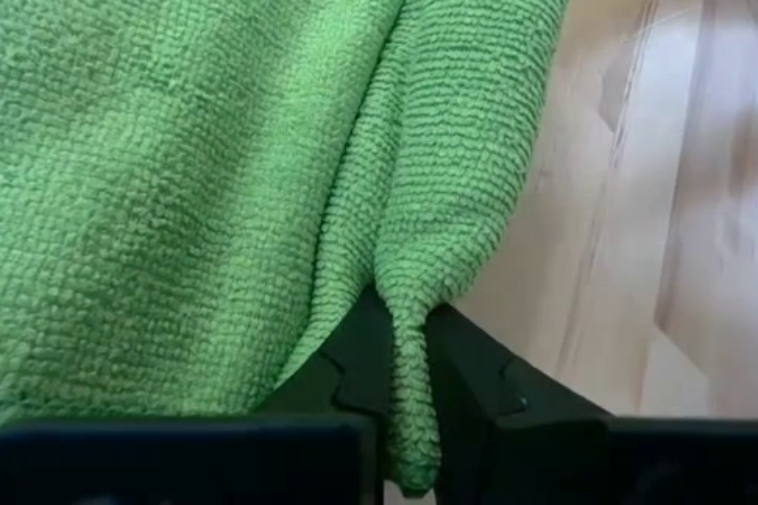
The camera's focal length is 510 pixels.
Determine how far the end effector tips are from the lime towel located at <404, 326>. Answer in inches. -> 0.8
